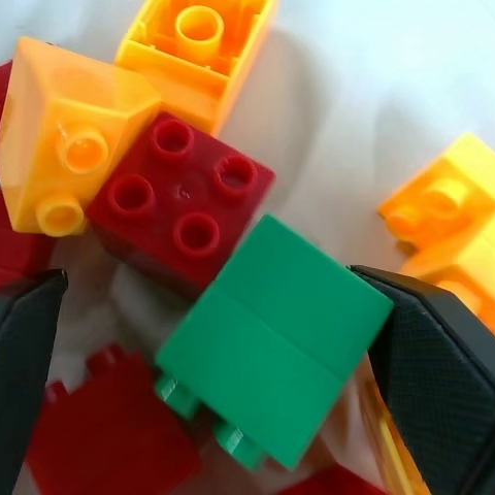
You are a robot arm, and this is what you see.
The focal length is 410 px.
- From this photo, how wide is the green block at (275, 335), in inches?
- 1.3 in
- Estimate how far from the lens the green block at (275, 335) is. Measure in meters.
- 0.081 m
